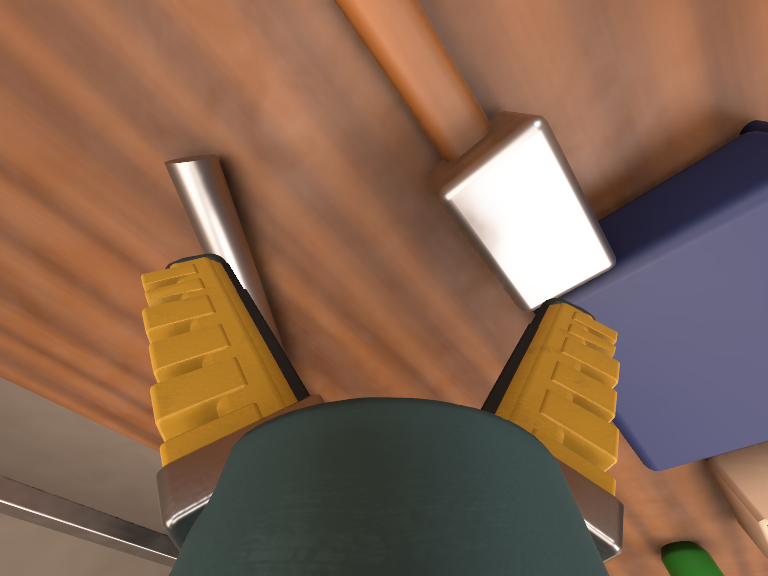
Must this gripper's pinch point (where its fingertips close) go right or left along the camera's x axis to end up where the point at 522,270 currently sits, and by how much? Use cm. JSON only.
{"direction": "right", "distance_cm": 6.8}

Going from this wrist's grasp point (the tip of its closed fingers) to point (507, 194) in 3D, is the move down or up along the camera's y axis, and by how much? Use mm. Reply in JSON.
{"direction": "up", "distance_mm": 49}

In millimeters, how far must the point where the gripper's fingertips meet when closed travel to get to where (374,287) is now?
103

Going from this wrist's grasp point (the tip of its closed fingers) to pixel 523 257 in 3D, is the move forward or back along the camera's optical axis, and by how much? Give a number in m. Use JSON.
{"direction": "forward", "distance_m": 0.029}

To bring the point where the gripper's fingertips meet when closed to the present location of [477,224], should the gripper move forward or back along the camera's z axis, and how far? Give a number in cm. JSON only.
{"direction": "forward", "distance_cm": 2.0}

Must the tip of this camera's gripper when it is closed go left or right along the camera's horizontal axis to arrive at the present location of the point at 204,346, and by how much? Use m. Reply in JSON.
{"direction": "left", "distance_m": 0.042}

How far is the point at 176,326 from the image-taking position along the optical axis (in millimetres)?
74

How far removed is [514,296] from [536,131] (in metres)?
0.08

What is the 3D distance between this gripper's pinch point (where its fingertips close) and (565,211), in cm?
9.1

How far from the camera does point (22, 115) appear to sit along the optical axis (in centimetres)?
16.7

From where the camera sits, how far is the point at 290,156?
0.571ft

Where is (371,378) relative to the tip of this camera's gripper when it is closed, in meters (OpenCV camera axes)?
(-0.012, 0.073, 0.154)

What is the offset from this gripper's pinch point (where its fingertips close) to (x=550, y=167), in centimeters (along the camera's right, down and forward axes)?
(6.8, -5.8, 0.6)

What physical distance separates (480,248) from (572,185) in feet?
0.15

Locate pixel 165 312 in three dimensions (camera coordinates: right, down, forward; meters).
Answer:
(-0.054, 0.006, 0.075)

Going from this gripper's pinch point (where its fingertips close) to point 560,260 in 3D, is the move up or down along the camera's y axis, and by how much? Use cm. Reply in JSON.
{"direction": "up", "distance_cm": 2.2}

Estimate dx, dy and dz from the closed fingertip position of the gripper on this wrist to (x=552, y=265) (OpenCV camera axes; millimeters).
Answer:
(82, -19, 30)

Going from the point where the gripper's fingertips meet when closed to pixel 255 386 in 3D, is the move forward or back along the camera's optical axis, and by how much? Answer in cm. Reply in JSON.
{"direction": "back", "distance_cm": 5.5}

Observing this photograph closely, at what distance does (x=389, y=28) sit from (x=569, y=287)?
0.14m

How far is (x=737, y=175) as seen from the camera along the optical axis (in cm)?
14.2
